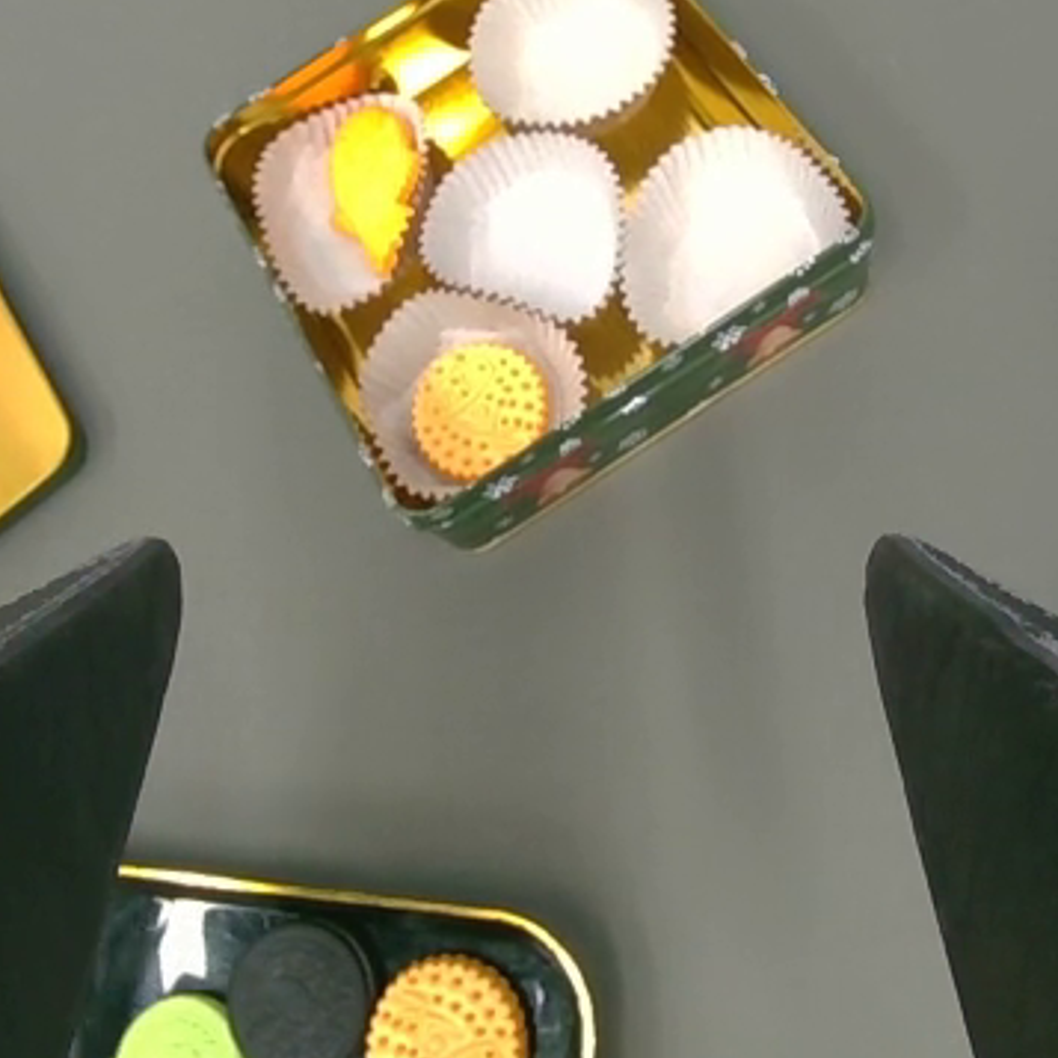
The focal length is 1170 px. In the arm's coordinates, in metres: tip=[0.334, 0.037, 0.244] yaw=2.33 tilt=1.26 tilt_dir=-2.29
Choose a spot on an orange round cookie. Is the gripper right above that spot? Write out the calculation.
Orange round cookie: at (446, 1026)
Where the gripper would land: (713, 739)
Offset right in the image ~ -0.079 m
Offset up in the image ~ -0.081 m
Image right, in the arm's axes = (cos(yaw), sin(yaw)) = (cos(2.33), sin(2.33)) = (-0.688, 0.725)
Image up, in the arm's axes = (-sin(yaw), cos(yaw)) = (-0.725, -0.688)
Move = offset right * image right + offset up * image up = -0.079 * (-0.688, 0.725) + (-0.081) * (-0.725, -0.688) = (0.113, -0.002) m
New position = tip + move = (0.334, 0.037) + (0.113, -0.002) = (0.447, 0.035) m
Distance to move = sqrt(0.113**2 + (-0.002)**2) = 0.113 m
Lined up (within 0.02 m)? 0.113 >= 0.02, so no
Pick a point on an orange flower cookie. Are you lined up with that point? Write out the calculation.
Orange flower cookie: at (374, 152)
Where the gripper would land: (713, 739)
Offset right in the image ~ -0.107 m
Offset up in the image ~ 0.201 m
Image right, in the arm's axes = (cos(yaw), sin(yaw)) = (cos(2.33), sin(2.33)) = (-0.688, 0.725)
Image up, in the arm's axes = (-sin(yaw), cos(yaw)) = (-0.725, -0.688)
Move = offset right * image right + offset up * image up = -0.107 * (-0.688, 0.725) + 0.201 * (-0.725, -0.688) = (-0.072, -0.216) m
New position = tip + move = (0.334, 0.037) + (-0.072, -0.216) = (0.262, -0.179) m
Distance to move = sqrt((-0.072)**2 + (-0.216)**2) = 0.228 m
Lined up (within 0.02 m)? 0.228 >= 0.02, so no
